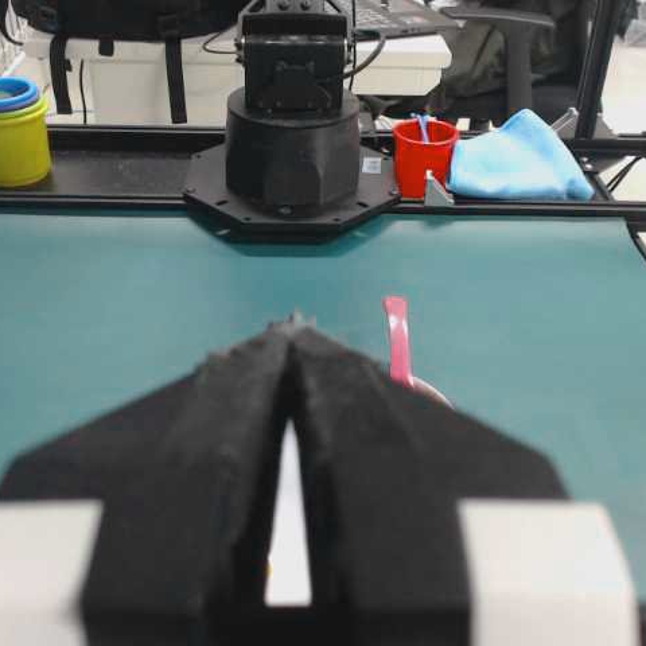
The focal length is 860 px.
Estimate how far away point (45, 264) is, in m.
0.677
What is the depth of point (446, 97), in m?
1.906
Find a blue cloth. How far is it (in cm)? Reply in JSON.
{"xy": [520, 160], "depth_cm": 84.0}
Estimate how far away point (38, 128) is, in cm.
77.8
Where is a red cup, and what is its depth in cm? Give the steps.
Location: (425, 154)
Edges: (395, 158), (451, 158)
Apparent size = 451 - 395 = 56 px
Actual size ≈ 5.3 cm
Depth = focal length · actual size / apparent size = 860 · 5.3 / 56 = 81.4 cm
